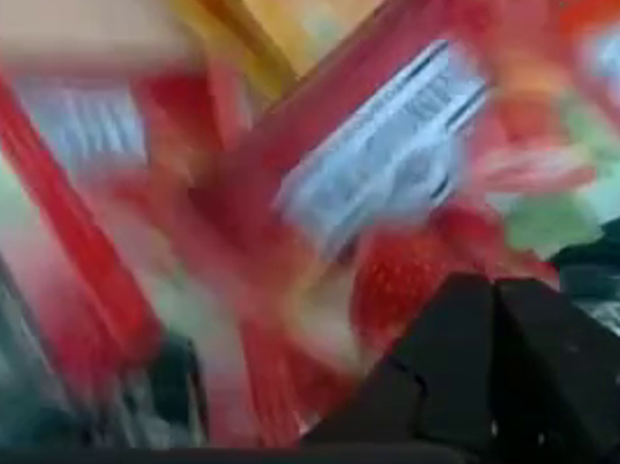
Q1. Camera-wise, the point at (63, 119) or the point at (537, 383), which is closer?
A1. Pretty sure it's the point at (537, 383).

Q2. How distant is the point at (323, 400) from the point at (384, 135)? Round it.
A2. Approximately 4 cm.

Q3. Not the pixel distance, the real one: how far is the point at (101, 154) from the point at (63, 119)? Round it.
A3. I'd say 1 cm.

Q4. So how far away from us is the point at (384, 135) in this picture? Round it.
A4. It's 11 cm away.

